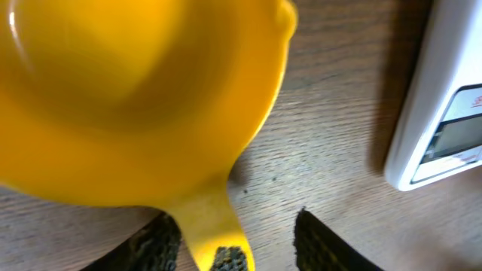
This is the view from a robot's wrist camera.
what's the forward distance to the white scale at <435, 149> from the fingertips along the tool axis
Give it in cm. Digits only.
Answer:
3.9
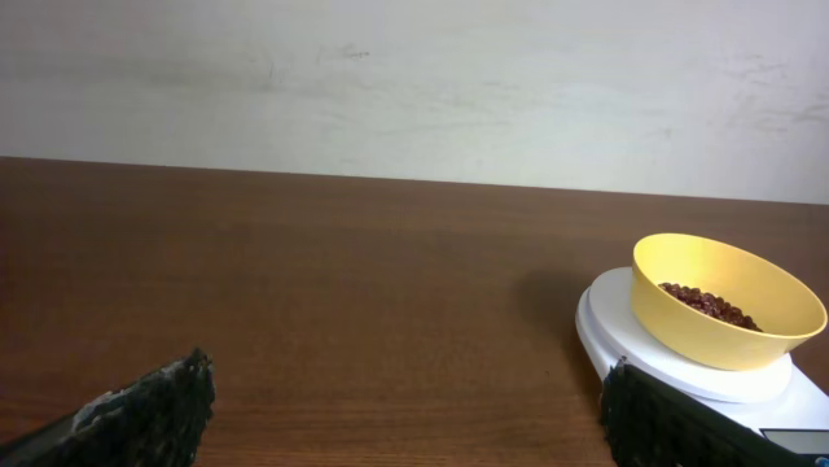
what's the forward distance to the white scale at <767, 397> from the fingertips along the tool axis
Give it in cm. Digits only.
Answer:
13.2
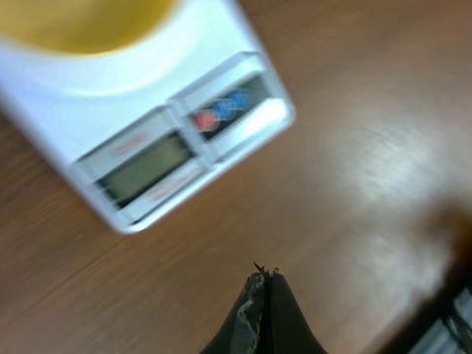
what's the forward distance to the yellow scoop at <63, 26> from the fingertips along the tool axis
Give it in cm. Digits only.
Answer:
11.7
